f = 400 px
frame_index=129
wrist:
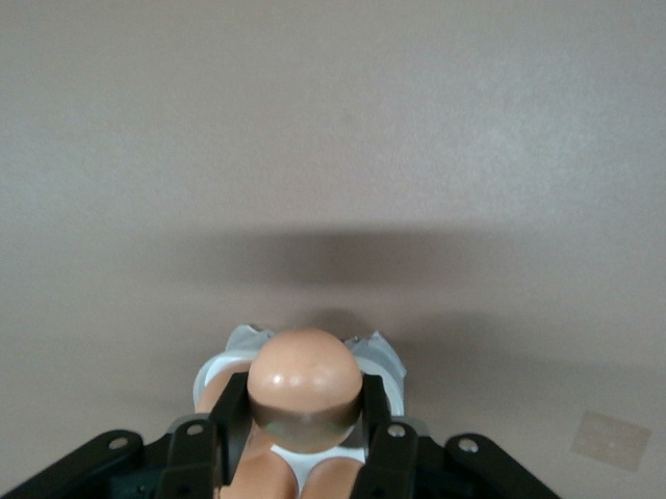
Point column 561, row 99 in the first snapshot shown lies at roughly 7.0 inches from the camera.
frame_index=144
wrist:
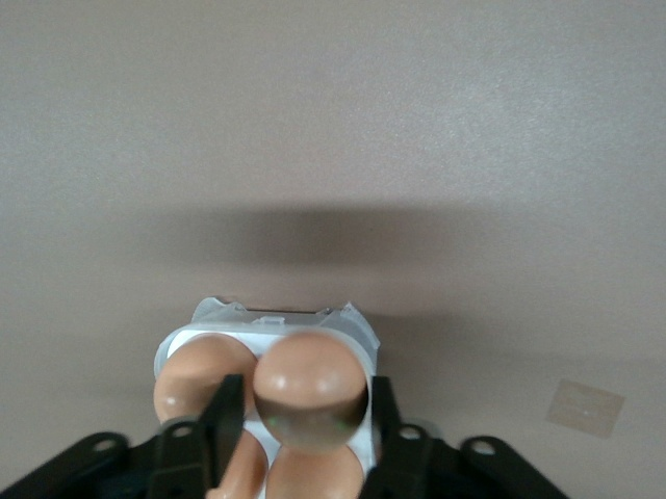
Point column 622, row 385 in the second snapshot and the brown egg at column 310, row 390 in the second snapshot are 5.8 inches apart.
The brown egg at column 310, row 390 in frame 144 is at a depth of 5.4 inches.
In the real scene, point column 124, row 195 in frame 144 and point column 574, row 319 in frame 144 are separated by 9.0 inches, point to point.
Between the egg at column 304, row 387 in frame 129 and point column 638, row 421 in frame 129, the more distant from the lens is point column 638, row 421 in frame 129.
